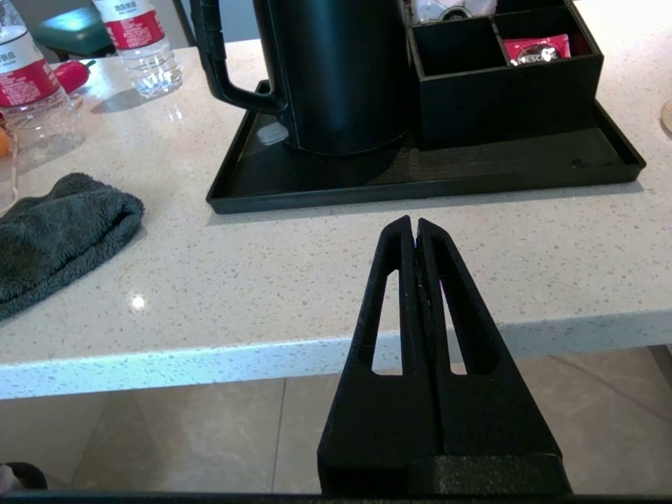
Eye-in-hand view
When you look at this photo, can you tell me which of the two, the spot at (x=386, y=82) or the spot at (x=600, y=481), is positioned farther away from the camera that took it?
the spot at (x=600, y=481)

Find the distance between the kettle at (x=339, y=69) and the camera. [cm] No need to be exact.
39 cm

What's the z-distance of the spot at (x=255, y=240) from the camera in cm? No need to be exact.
37 cm

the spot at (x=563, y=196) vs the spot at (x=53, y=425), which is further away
the spot at (x=53, y=425)

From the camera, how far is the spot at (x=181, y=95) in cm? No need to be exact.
62 cm

